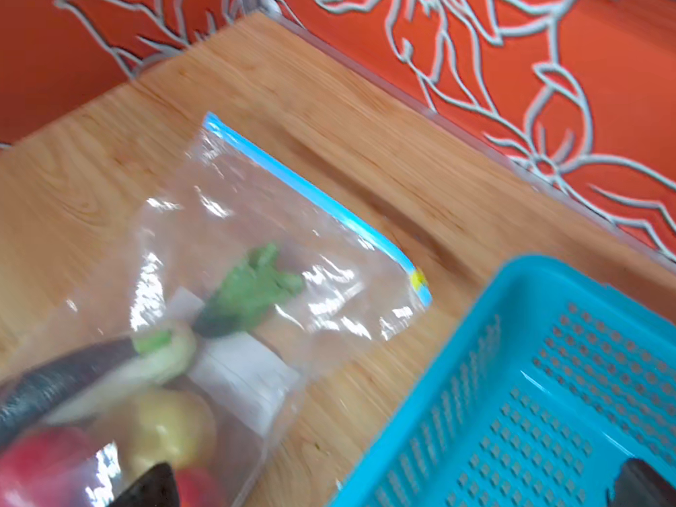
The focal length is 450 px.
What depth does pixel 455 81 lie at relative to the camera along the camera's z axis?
0.506 meters

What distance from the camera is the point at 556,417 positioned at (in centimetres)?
34.4

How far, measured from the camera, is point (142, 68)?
679 millimetres

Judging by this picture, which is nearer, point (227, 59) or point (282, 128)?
point (282, 128)

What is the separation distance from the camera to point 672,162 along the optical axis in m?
0.363

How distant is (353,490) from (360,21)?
0.514 m

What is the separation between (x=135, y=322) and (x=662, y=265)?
0.492m

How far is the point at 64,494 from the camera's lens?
0.300m

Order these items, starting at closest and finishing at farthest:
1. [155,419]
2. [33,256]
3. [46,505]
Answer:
1. [46,505]
2. [155,419]
3. [33,256]

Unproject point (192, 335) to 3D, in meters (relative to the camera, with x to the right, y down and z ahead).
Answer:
(-0.120, 0.063, 0.411)

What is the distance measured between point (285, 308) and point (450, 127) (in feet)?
0.970

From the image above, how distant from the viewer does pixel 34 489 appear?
0.297 meters

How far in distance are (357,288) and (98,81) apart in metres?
0.486

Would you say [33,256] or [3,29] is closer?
[33,256]

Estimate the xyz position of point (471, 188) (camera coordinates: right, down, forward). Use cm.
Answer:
(14.6, -6.7, 47.2)

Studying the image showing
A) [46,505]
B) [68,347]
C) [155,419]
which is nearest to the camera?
[46,505]

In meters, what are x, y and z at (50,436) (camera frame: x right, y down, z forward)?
(-0.174, 0.104, 0.315)

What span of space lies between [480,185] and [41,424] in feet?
1.345

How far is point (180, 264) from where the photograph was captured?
1.521 feet

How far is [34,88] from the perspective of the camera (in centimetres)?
60.4

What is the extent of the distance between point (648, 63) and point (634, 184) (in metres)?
0.116

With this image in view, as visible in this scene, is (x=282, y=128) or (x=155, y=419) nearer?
(x=155, y=419)

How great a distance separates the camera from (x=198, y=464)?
0.334 meters
